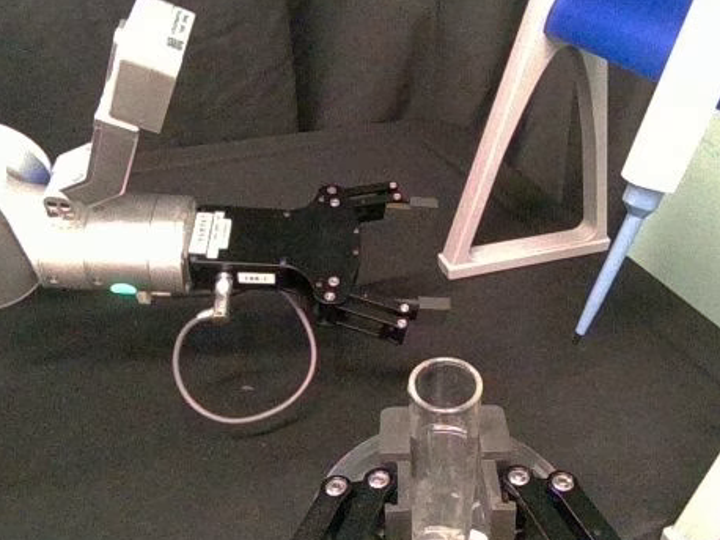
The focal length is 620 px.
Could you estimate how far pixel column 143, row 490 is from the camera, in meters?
0.362 m
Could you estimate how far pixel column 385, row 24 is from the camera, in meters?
0.741 m
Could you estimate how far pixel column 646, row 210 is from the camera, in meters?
0.322 m
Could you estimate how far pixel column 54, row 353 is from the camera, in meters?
0.455 m
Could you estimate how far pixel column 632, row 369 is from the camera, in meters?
0.439 m
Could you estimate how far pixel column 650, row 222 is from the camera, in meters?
0.909 m
